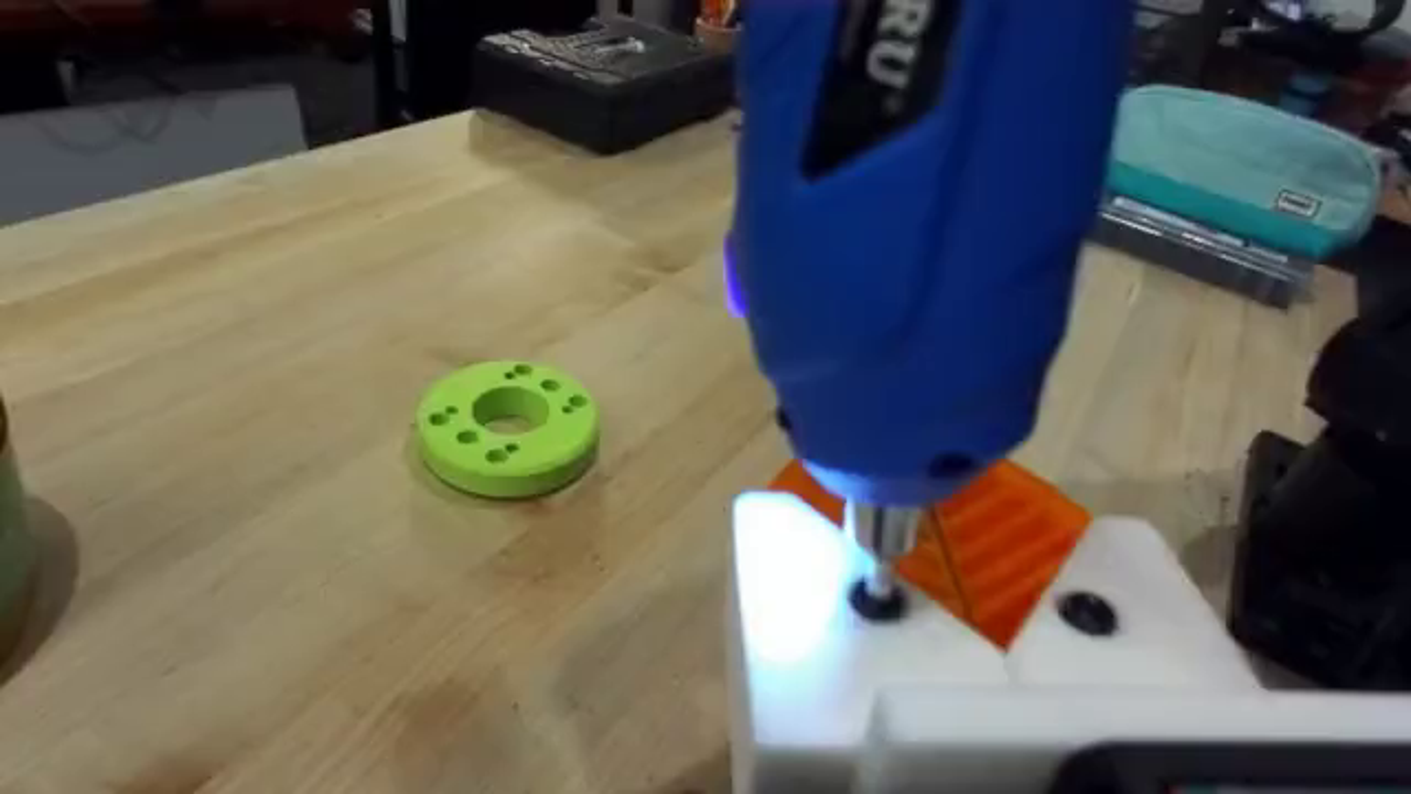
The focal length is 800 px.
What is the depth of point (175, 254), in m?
0.499
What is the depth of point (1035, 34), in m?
0.097
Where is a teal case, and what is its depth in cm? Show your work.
Pixel: (1242, 166)
Endpoints: (1224, 228), (1266, 107)
Span in pixels = sqrt((1266 - 1224)**2 + (228 - 107)**2) = 128 px
Real span ~ 11.2 cm
Depth = focal length * real span / span in pixels = 800 * 11.2 / 128 = 70.0 cm
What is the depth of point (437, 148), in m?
0.681
